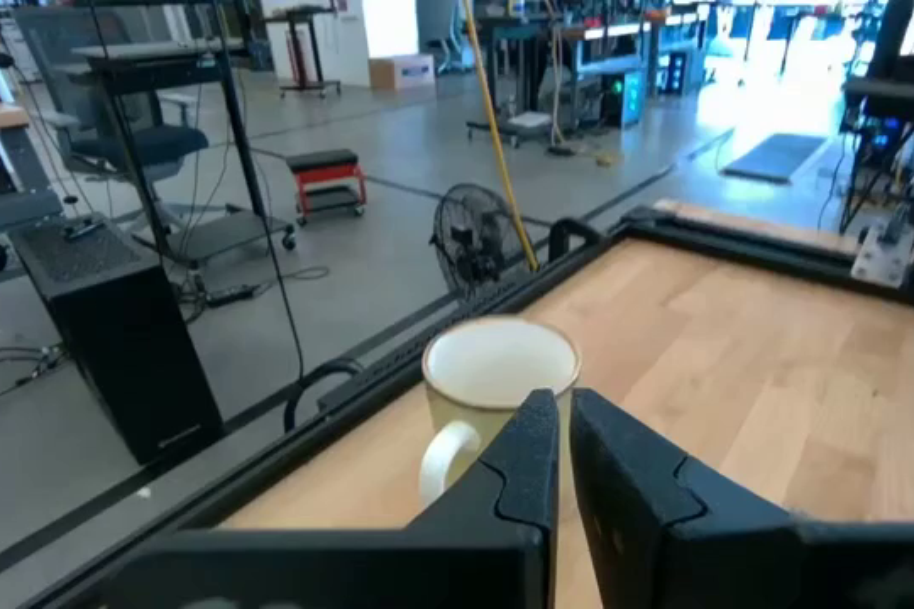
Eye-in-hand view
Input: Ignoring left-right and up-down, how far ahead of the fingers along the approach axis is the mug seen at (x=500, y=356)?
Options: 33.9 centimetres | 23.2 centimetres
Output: 23.2 centimetres
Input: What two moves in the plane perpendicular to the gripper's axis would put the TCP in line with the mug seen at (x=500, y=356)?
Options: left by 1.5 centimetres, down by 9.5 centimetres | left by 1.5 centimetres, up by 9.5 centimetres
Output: left by 1.5 centimetres, down by 9.5 centimetres
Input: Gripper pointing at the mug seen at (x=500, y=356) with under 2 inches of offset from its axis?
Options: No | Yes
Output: No
